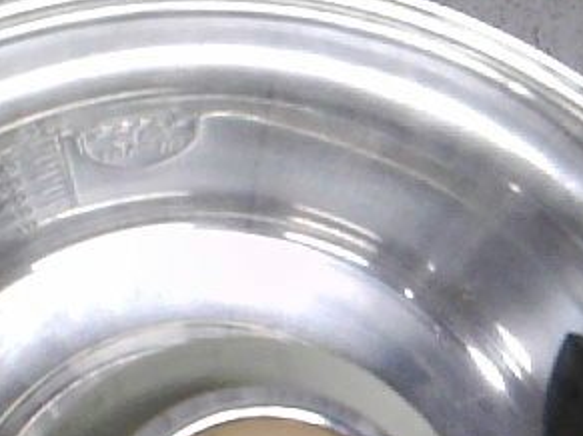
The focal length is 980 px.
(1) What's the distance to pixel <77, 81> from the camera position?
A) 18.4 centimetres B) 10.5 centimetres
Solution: A) 18.4 centimetres
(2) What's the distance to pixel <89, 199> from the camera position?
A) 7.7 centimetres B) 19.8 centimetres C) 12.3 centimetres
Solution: B) 19.8 centimetres
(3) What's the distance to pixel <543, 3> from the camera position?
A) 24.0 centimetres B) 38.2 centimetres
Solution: B) 38.2 centimetres
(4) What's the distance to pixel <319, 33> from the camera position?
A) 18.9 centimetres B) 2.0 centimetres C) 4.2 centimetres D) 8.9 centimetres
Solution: A) 18.9 centimetres
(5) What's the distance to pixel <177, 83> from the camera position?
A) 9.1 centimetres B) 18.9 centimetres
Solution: B) 18.9 centimetres
